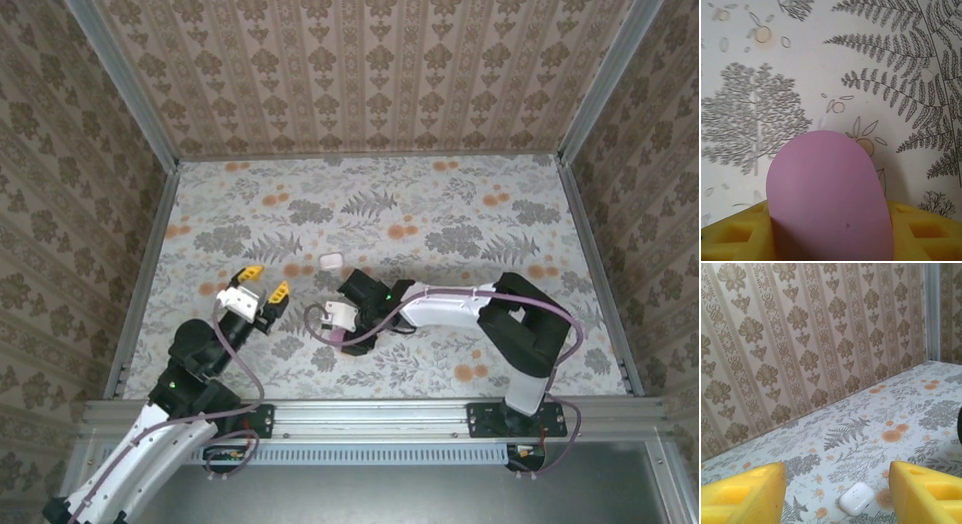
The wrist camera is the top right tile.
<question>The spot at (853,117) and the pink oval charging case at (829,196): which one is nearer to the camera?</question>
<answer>pink oval charging case at (829,196)</answer>
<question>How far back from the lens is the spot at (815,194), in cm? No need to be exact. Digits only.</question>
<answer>7</answer>
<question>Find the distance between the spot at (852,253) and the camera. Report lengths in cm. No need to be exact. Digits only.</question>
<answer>7</answer>
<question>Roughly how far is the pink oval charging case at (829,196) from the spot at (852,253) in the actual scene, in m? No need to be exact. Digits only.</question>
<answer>0.02</answer>
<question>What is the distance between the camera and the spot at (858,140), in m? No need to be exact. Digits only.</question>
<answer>0.11</answer>
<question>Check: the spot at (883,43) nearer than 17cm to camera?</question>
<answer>yes</answer>
